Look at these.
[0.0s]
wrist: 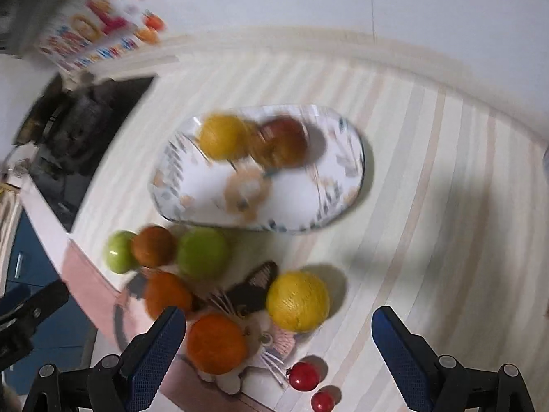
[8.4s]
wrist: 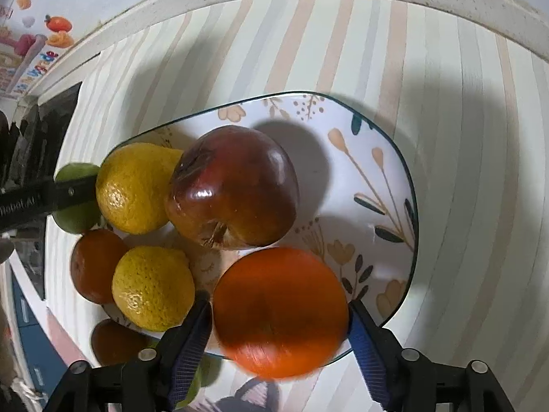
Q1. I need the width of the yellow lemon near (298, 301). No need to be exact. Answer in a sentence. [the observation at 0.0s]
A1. I'd say 6cm.

